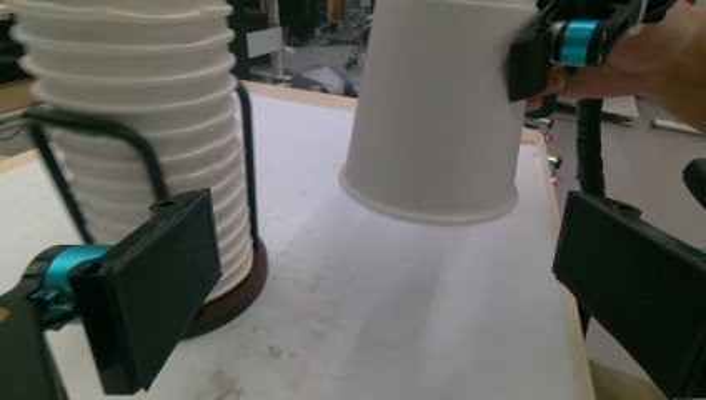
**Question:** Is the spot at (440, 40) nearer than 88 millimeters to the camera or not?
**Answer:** no

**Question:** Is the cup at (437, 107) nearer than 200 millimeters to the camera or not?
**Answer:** yes

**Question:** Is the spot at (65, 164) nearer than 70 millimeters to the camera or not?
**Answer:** no

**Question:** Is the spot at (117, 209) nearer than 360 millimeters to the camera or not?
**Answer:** yes

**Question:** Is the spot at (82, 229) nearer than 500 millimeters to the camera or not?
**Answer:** yes

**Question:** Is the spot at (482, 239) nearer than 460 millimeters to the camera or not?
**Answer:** yes

